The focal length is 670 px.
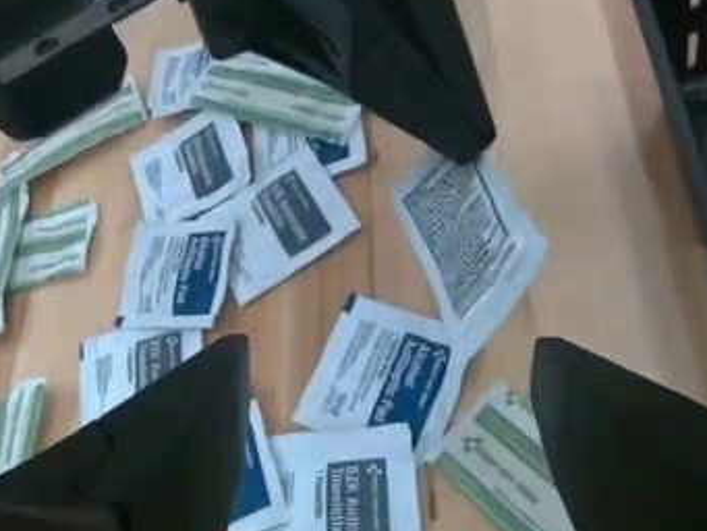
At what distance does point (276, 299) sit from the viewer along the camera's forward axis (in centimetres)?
26.0

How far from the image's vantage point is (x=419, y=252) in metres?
0.16

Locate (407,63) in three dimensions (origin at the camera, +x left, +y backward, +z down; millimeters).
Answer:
(-12, -153, -46)

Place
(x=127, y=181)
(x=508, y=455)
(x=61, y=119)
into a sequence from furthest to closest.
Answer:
(x=127, y=181) > (x=508, y=455) > (x=61, y=119)

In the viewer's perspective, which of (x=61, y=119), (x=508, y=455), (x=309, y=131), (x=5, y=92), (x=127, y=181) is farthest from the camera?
(x=127, y=181)

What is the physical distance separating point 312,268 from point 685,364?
13.1 cm

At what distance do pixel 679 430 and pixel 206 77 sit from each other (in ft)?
0.94

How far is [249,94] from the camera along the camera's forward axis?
0.31m

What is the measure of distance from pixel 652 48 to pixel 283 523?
0.595ft

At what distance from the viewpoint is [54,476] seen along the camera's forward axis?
0.203 feet

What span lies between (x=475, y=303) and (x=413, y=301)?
0.335 ft

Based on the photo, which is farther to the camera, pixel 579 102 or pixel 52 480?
pixel 579 102

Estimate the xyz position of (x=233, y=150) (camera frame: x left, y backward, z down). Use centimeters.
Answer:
(5.4, -29.8, -5.1)

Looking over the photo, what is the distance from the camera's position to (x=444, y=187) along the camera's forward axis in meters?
0.17

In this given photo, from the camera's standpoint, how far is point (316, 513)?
0.22 m

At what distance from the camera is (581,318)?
21.9cm

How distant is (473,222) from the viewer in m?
0.15

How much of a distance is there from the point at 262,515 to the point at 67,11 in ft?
0.53

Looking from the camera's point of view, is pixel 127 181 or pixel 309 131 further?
pixel 127 181

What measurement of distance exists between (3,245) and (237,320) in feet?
0.46

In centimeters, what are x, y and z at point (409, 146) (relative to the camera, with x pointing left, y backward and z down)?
(-2.2, -27.2, -4.8)

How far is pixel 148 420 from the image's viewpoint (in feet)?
0.24

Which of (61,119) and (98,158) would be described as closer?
(61,119)
